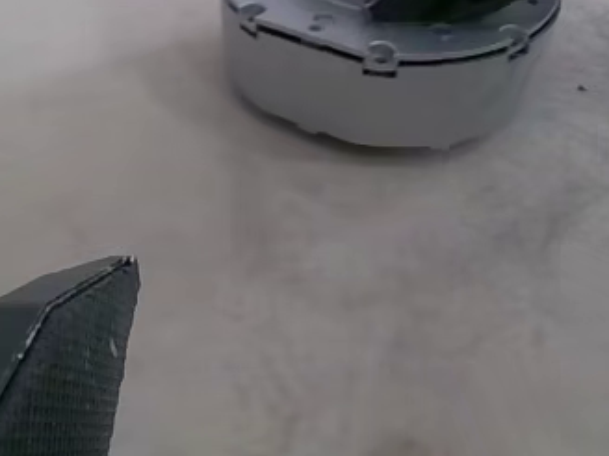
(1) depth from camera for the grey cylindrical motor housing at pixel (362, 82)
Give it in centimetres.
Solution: The depth is 17.3cm.
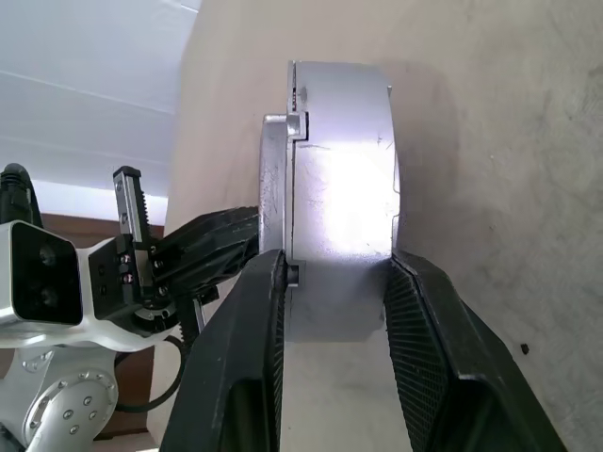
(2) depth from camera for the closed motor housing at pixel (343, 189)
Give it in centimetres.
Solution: The depth is 9.0cm.
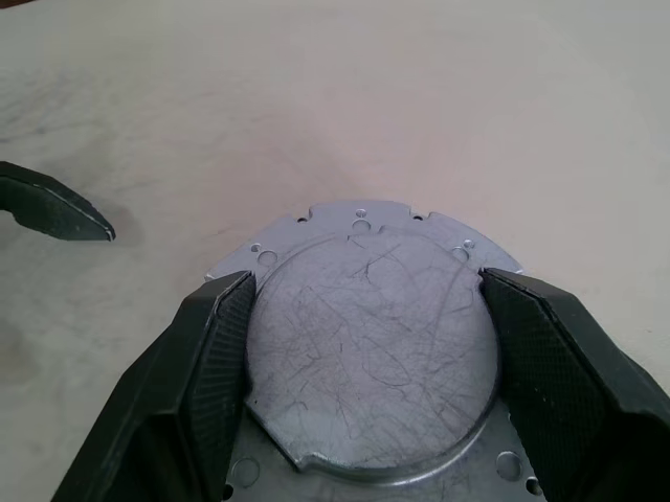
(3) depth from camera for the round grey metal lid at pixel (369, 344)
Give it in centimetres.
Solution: The depth is 8.9cm.
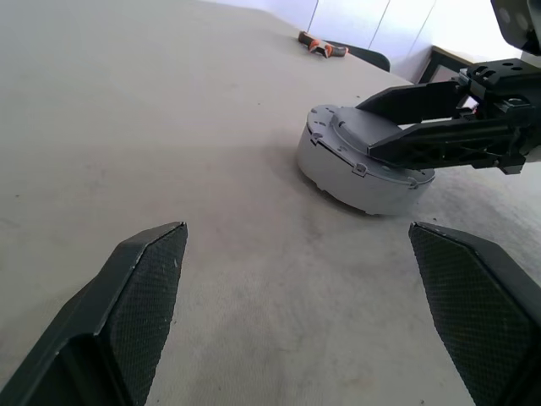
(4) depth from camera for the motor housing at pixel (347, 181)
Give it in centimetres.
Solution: The depth is 19.9cm.
